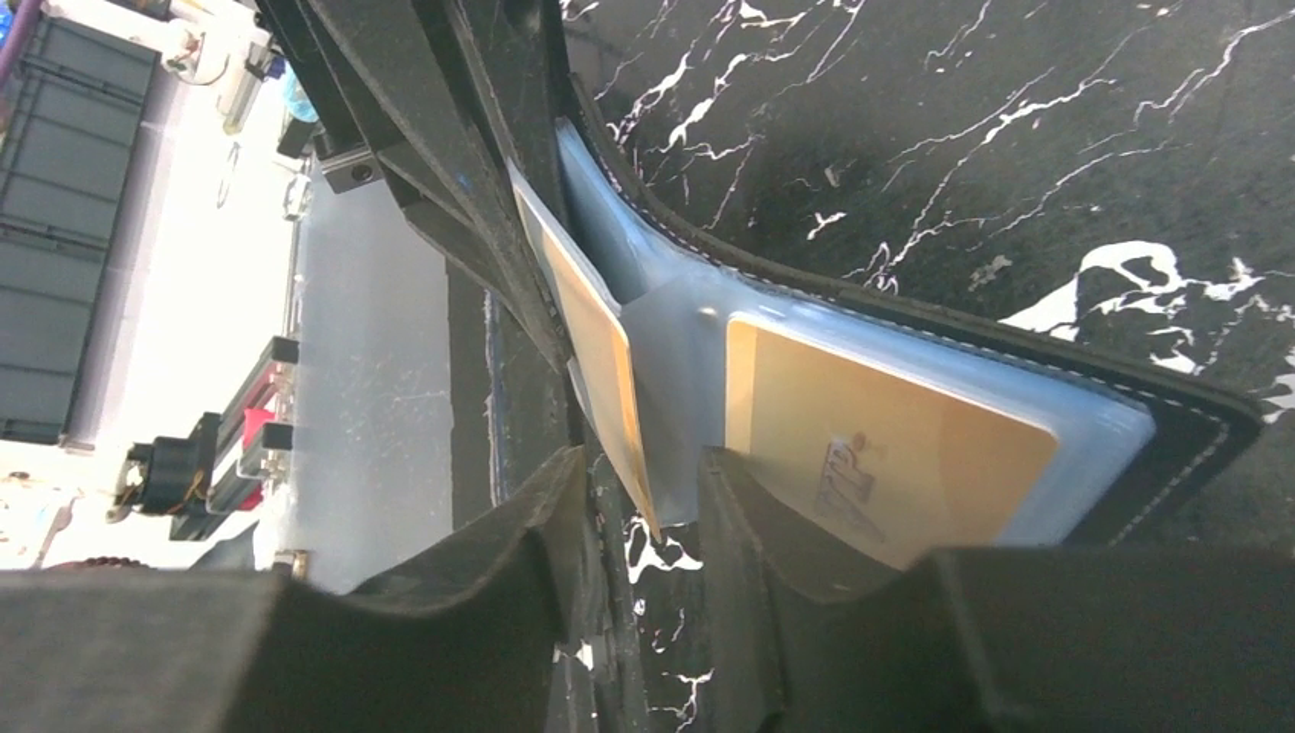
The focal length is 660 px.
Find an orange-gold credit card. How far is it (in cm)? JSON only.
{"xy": [906, 466], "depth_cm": 11.2}
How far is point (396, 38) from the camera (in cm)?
13.8
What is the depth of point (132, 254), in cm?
208.5
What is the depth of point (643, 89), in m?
0.343
